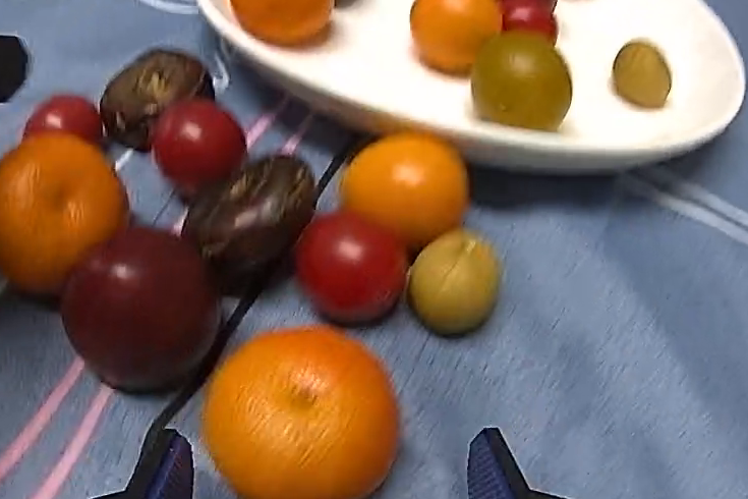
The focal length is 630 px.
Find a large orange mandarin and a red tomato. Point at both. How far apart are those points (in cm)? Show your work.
Large orange mandarin: at (303, 425), depth ≈ 12.5 cm
Red tomato: at (348, 259), depth ≈ 16.0 cm
Offset in the image plane ≈ 3.6 cm
Depth offset = 16.0 - 12.5 = 3.5 cm
Distance = √(offset in the image plane² + depth offset²) = √(3.6² + 3.5²) = 5.0 cm
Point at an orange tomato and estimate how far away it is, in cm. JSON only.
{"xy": [456, 15], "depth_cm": 22.5}
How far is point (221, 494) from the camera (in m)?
0.143
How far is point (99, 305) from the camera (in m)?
0.139
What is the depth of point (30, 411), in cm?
15.3
